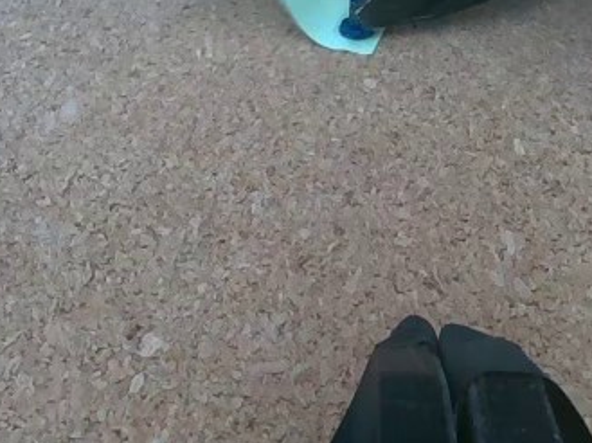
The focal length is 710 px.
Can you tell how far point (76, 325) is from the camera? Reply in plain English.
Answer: Its depth is about 4.5 inches.
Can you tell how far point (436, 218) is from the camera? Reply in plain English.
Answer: Its depth is about 4.8 inches.
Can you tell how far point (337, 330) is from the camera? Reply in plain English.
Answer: Its depth is about 4.3 inches.
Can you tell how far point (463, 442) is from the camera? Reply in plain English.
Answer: Its depth is about 2.8 inches.
